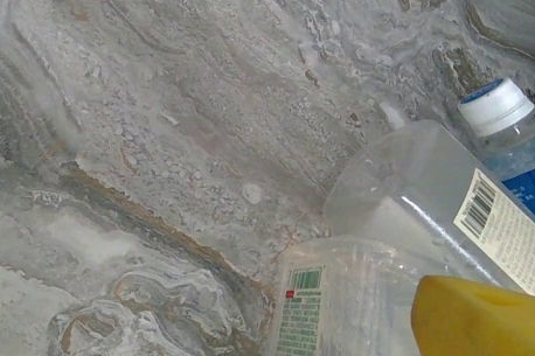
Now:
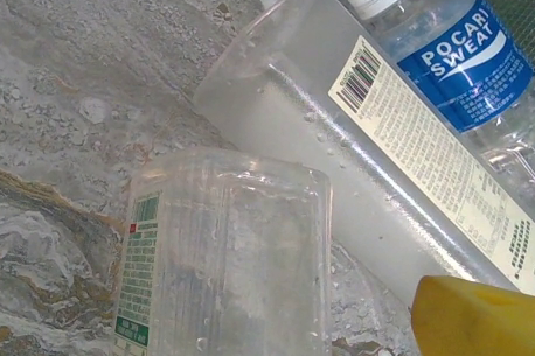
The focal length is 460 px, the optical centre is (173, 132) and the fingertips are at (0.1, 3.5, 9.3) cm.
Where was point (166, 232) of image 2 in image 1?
[329, 300]
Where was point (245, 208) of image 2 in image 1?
[393, 289]
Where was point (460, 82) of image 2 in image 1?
out of view
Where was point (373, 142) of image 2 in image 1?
[495, 264]
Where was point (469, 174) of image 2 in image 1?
out of view
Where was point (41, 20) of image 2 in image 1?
[218, 119]
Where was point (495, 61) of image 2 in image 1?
out of view
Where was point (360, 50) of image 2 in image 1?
[477, 182]
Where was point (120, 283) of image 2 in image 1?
[274, 338]
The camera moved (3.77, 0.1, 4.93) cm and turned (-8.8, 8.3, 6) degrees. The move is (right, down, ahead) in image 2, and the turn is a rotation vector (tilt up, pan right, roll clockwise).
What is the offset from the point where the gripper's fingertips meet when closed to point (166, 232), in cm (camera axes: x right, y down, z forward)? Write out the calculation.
Match in image 1: (329, 300)
Lens distortion: small
Without the rotation = (329, 300) rotated by (8.8, -8.3, -6) degrees = (265, 207)
Parallax in x = 265 - 166 = 99 px
Pixels from centre = 265 - 173 = 92 px
Depth = (focal length × move right - pixels from centre × move ahead) / parallax = (460 × 3.77 - 92 × 4.93) / 99 = (1734.2 - 453.56) / 99 = 1280.64 / 99 = 12.9 cm
Right of the camera = (x - centre x) × depth / focal length = (166 - 173) × 12.9 / 460 = -0.2 cm
Down from the camera = (y - centre y) × depth / focal length = (232 - 132) × 12.9 / 460 = 2.8 cm
Offset = (right, down, depth) - fingertips = (-0.2, 2.8, 12.9) - (0.1, 3.5, 9.3) = (-0.3, -0.7, 3.6) cm
Between the fingers? no
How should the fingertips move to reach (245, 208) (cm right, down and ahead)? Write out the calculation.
Match in image 1: (393, 289)
Lens distortion: small
Without the rotation = (393, 289) rotated by (8.8, -8.3, -6) degrees = (320, 189)
Parallax in x = 320 - 245 = 75 px
Pixels from centre = 320 - 173 = 147 px
Depth = (focal length × move right - pixels from centre × move ahead) / parallax = (460 × 3.77 - 147 × 4.93) / 75 = (1734.2 - 724.71) / 75 = 1009.49 / 75 = 13.5 cm
Right of the camera = (x - centre x) × depth / focal length = (245 - 173) × 13.5 / 460 = 2.1 cm
Down from the camera = (y - centre y) × depth / focal length = (208 - 132) × 13.5 / 460 = 2.2 cm
Offset = (right, down, depth) - fingertips = (2.1, 2.2, 13.5) - (0.1, 3.5, 9.3) = (2.0, -1.3, 4.2) cm
Between the fingers? no
